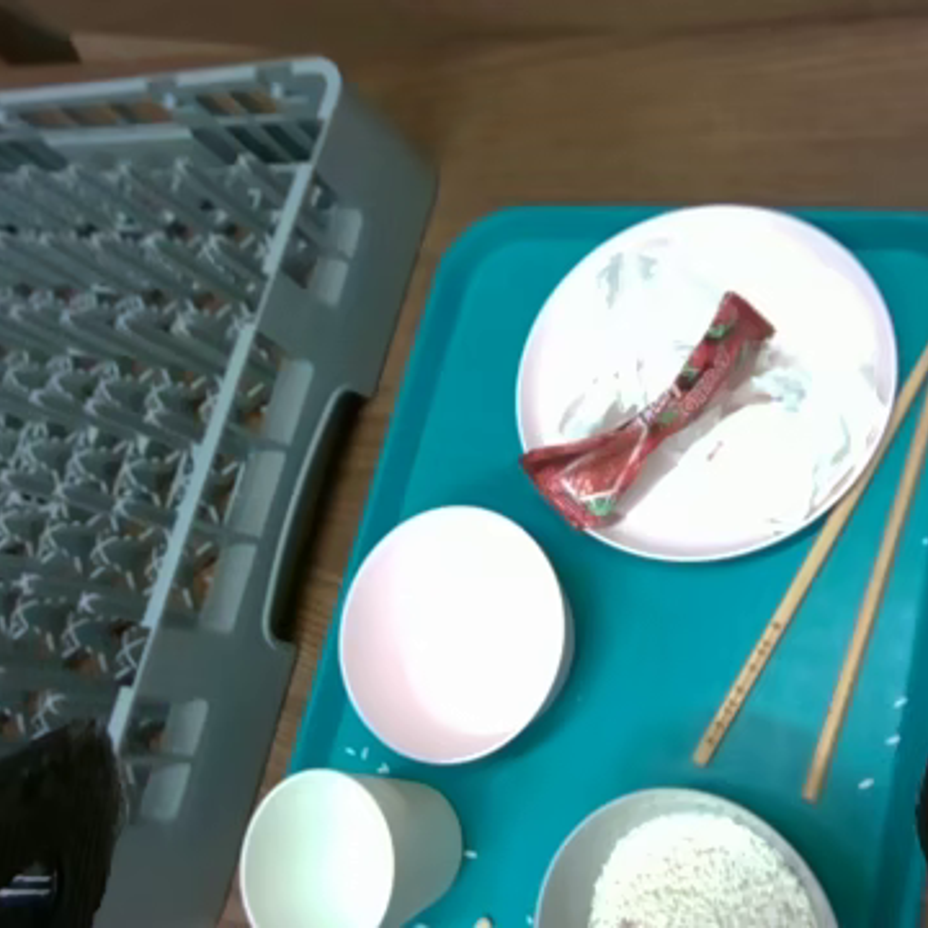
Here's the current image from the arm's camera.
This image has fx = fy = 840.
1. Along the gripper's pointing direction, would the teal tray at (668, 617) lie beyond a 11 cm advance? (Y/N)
Y.
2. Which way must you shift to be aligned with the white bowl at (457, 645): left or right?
Left.
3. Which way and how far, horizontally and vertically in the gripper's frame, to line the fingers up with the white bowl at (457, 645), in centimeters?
Left by 3.2 cm, then down by 19.6 cm.
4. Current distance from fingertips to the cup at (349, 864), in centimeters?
32.9 cm.
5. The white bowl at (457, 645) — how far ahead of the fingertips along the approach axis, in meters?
0.282 m.
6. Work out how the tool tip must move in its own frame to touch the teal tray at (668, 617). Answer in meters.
Right by 0.071 m, then down by 0.163 m, then forward by 0.262 m.
